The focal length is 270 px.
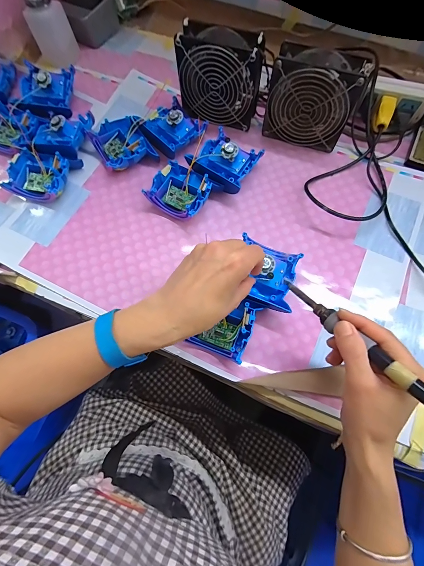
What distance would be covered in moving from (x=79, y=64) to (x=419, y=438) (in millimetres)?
803

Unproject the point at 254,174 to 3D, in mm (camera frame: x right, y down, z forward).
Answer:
(68, -172, 436)

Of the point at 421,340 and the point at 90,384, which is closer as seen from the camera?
the point at 90,384

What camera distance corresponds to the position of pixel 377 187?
1.356ft

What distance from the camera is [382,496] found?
231 mm

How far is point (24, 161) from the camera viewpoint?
1.350 ft

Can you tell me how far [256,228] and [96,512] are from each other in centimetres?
35.2

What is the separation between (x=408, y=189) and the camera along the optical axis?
41.4 cm

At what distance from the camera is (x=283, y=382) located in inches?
12.80

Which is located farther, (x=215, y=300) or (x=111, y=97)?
(x=111, y=97)

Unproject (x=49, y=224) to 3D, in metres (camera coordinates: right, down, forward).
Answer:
(-0.241, -0.086, 0.406)

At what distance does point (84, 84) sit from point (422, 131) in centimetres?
58.6

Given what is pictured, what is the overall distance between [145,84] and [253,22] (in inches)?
9.95

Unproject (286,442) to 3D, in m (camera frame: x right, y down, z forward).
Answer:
(0.140, 0.297, 0.511)

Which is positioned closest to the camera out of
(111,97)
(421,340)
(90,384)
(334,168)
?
(90,384)

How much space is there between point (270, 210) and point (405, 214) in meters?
0.197

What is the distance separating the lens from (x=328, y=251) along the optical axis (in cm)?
39.0

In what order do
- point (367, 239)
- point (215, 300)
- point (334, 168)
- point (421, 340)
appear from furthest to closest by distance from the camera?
point (334, 168) > point (367, 239) > point (421, 340) > point (215, 300)

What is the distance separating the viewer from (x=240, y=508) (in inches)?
16.81

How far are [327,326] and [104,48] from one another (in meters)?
0.660

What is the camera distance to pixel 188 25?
15.02 inches

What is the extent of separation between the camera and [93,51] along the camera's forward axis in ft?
1.757
